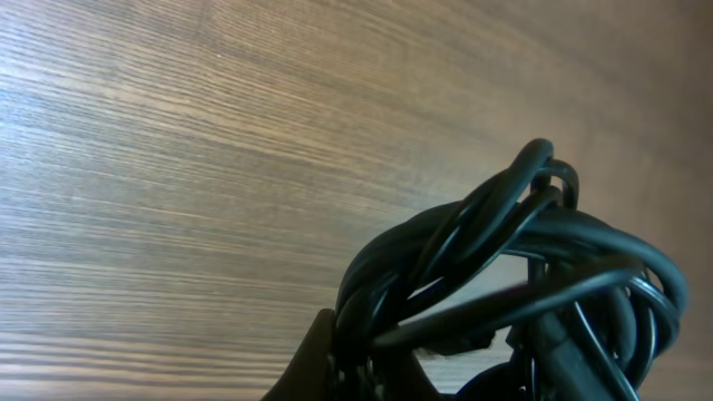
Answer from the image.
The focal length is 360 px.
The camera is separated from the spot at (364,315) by 8.1 cm.
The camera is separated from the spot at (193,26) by 20.7 cm.
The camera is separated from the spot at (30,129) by 17.9 cm.
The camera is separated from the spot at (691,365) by 41.9 cm.
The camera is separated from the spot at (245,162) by 22.0 cm.
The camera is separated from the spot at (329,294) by 24.3 cm.
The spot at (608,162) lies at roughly 35.4 cm from the camera.
